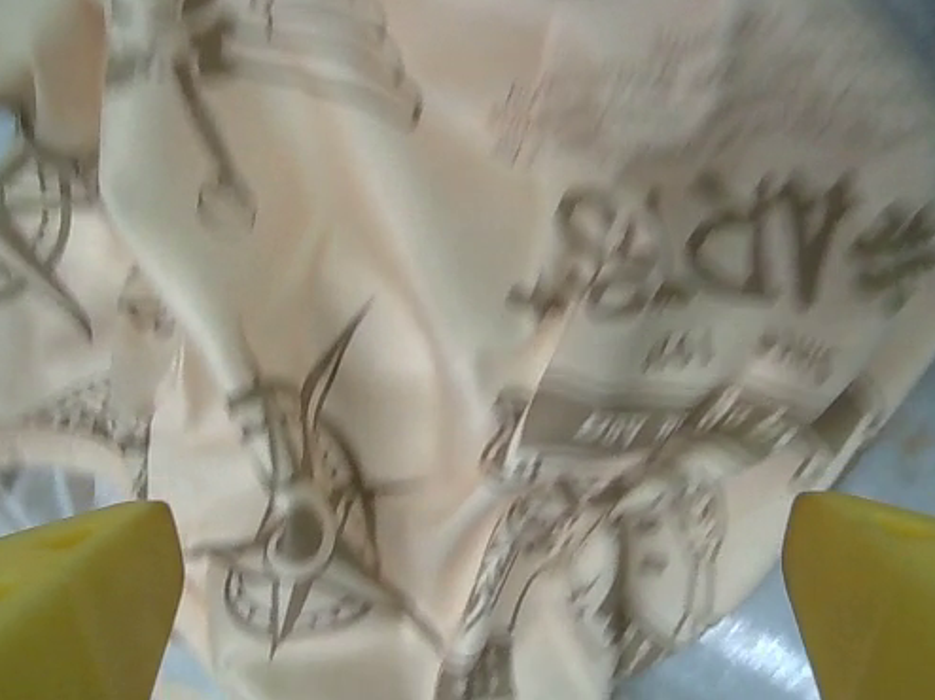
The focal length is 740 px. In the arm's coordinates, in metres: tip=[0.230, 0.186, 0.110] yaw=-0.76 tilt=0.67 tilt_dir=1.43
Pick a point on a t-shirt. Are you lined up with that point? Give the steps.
T-shirt: pixel (474, 235)
Going straight down, the gripper lands at: (619, 447)
Gap right in the image ≈ -0.031 m
Gap up in the image ≈ 0.046 m
Image right, in the arm's axes = (cos(yaw), sin(yaw)) = (cos(-0.76), sin(-0.76)) = (0.725, -0.689)
Image up, in the arm's axes = (-sin(yaw), cos(yaw)) = (0.689, 0.725)
Move = gap right × image right + gap up × image up = -0.031 × (0.725, -0.689) + 0.046 × (0.689, 0.725) = (0.009, 0.055) m
New position = tip + move = (0.230, 0.186) + (0.009, 0.055) = (0.239, 0.241) m
Distance to move = √(0.009² + 0.055²) = 0.056 m
Lined up (within 0.02 m)? 0.056 ≥ 0.02, so no
